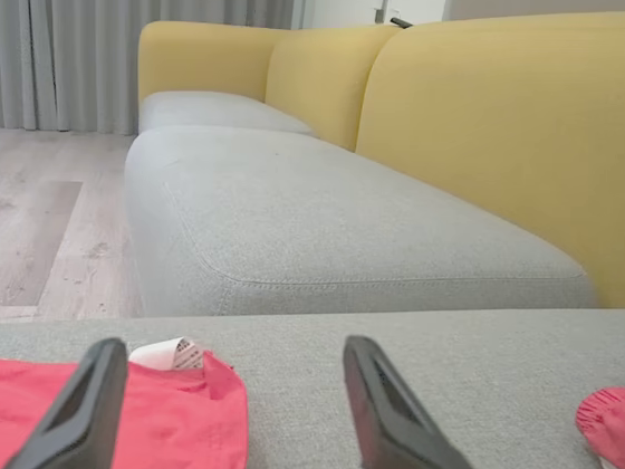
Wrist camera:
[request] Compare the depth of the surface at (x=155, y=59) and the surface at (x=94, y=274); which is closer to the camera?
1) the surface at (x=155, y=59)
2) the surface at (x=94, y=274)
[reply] 2
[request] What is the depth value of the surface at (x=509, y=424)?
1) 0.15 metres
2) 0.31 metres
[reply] 2
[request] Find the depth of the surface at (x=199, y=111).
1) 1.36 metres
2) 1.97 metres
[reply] 2
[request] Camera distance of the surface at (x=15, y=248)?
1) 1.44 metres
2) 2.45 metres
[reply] 1
